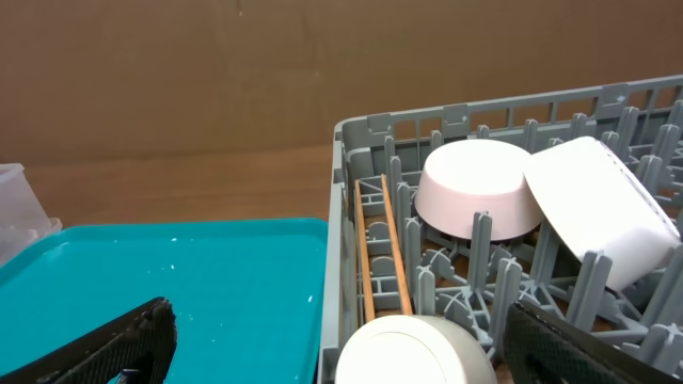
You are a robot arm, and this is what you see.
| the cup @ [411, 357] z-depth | 0.139 meters |
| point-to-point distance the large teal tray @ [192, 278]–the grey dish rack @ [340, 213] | 0.206 meters |
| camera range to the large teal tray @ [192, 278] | 0.369 meters |
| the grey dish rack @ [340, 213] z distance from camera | 0.261 meters |
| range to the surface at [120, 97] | 0.646 meters |
